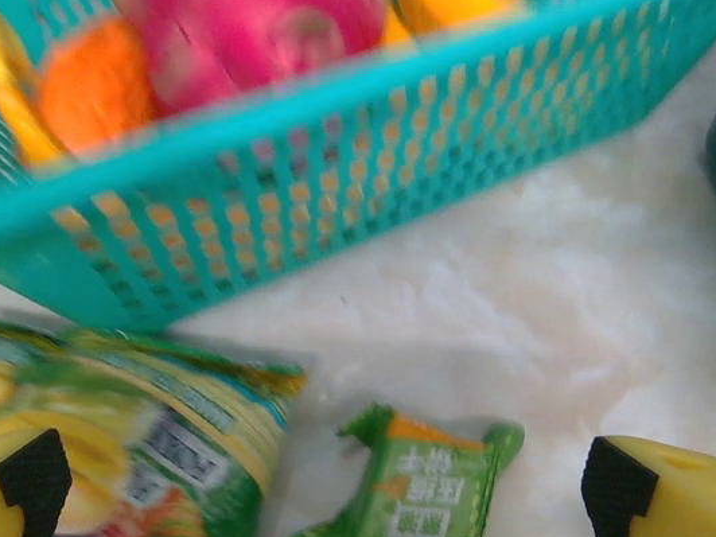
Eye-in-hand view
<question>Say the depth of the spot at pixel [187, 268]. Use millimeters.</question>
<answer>174</answer>
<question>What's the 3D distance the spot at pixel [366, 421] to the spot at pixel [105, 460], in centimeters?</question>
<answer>7.9</answer>
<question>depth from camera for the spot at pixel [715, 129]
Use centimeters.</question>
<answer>25.2</answer>
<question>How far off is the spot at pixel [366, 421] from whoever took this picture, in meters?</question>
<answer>0.171</answer>
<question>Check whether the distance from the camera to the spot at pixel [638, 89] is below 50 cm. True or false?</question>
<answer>true</answer>
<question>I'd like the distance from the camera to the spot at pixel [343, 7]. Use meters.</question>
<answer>0.204</answer>
